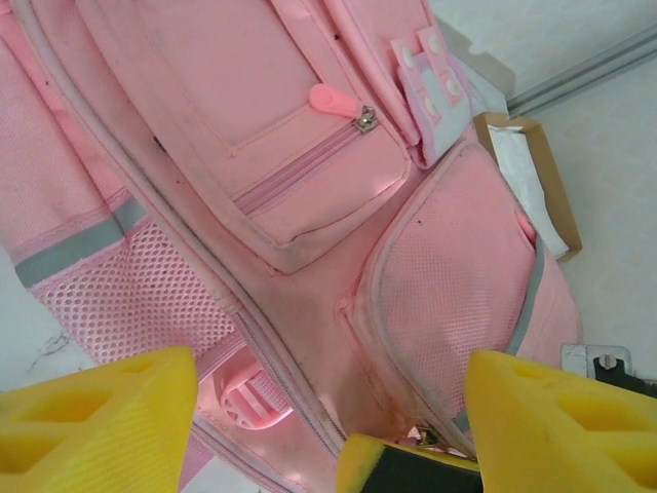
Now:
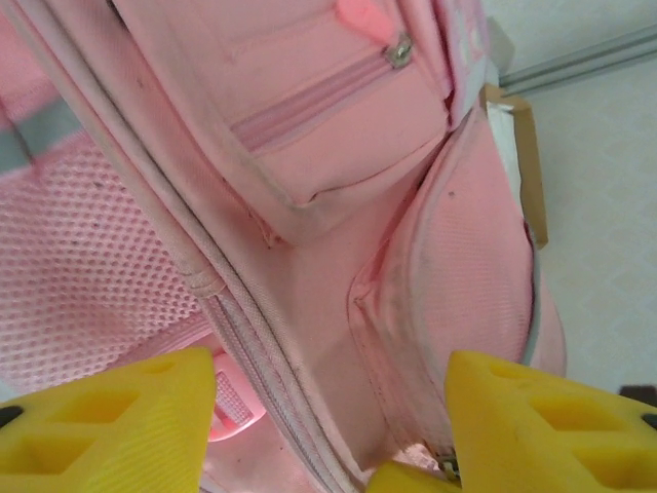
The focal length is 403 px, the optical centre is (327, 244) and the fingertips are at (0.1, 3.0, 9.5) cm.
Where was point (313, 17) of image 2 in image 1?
[292, 113]
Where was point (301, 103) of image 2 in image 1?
[286, 174]
